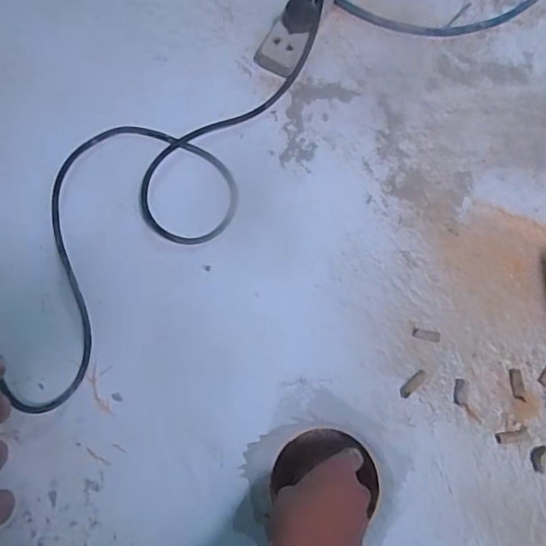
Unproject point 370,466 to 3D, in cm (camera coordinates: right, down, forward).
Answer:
(9.2, 18.4, 50.0)

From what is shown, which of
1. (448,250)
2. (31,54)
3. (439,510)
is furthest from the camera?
(31,54)

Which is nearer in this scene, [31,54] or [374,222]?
[374,222]

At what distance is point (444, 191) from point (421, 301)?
0.123 meters

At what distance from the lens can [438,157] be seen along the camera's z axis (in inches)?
22.43

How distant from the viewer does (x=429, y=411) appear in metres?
0.507

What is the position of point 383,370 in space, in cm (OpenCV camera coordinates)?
(10.8, 9.5, 51.7)

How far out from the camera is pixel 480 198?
55.8 cm

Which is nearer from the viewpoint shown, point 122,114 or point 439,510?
point 439,510

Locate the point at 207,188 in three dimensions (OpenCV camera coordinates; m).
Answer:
(-0.070, -0.090, 0.559)

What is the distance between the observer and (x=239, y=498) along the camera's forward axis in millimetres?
494

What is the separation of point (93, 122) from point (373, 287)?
358 millimetres

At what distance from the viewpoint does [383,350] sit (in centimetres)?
52.0

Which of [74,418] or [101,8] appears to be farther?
[101,8]

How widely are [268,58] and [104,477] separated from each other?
0.465m

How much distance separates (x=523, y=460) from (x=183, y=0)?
0.617 meters

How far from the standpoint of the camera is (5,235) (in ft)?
1.848

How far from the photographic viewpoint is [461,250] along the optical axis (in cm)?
54.5

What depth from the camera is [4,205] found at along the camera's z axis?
572 mm

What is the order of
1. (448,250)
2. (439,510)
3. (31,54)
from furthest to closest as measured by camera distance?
(31,54)
(448,250)
(439,510)

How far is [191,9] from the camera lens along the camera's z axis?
617mm

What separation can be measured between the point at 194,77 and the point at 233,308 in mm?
264

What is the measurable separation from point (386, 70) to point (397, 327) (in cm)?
29.4
